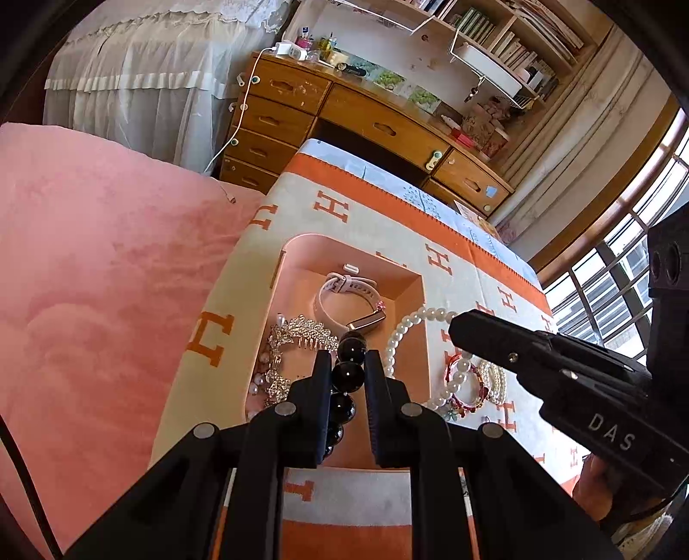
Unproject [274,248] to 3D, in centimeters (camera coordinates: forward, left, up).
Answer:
(25.3, 6.7, 4.4)

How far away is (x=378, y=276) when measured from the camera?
25.4 cm

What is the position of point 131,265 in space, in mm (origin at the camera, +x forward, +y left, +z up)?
(293, 306, 39)

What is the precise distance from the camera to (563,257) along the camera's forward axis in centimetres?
76.0

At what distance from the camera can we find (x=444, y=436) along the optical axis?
65 millimetres

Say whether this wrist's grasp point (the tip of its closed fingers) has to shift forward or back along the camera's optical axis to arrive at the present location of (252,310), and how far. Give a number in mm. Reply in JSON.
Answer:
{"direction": "forward", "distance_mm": 78}

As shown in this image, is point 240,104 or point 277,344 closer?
point 277,344

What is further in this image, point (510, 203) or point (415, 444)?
point (510, 203)

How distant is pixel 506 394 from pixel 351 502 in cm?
24.8

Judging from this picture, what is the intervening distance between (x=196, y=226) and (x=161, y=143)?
90.2cm

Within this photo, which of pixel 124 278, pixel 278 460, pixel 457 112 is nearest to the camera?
pixel 278 460

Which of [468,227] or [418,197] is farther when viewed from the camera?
[468,227]

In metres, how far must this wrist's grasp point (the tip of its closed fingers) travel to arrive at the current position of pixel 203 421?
0.108

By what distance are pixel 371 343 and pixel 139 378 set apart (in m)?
0.270

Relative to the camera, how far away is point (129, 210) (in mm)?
330

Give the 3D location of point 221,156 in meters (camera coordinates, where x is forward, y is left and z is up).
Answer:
(1.013, 0.557, 0.628)

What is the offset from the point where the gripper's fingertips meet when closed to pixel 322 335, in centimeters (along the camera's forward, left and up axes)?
(7.5, 1.6, 0.1)

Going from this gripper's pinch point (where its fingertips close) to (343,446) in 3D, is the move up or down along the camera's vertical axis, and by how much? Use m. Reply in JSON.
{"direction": "down", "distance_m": 0.080}

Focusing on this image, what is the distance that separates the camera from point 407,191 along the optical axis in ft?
1.550

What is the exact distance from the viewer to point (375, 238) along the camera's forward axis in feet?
1.094

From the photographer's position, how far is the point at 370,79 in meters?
1.054

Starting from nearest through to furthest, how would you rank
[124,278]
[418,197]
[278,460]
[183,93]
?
[278,460] → [124,278] → [418,197] → [183,93]

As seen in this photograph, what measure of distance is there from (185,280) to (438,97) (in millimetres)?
1462

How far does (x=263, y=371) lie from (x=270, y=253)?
11.7cm

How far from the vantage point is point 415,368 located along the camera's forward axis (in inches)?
8.07

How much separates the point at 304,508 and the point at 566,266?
45.27 inches

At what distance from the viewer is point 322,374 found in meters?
0.102
